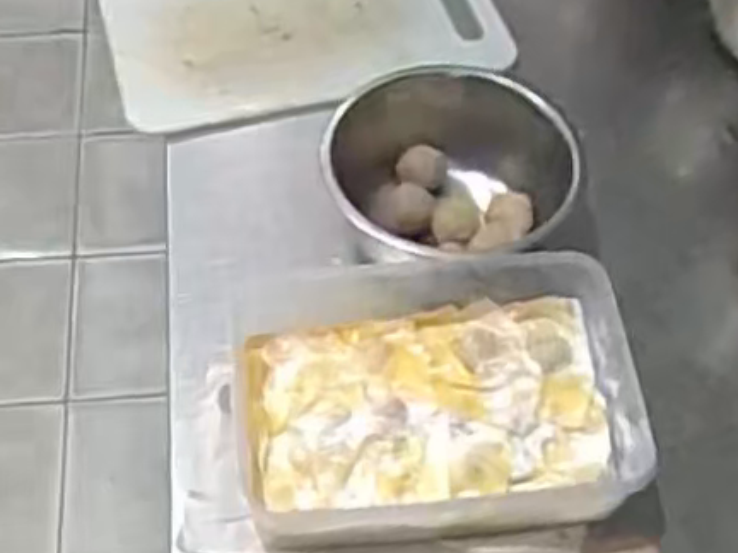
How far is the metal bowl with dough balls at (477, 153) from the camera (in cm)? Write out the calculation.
Edge pixels: (319, 159), (583, 161)
Actual size ~ 18.6 cm
Apparent size = sqrt((583 - 319)**2 + (161 - 159)**2) = 264 px
Focal length ~ 1040 px
Distance = focal length * actual size / apparent size = 1040 * 18.6 / 264 = 73.3 cm
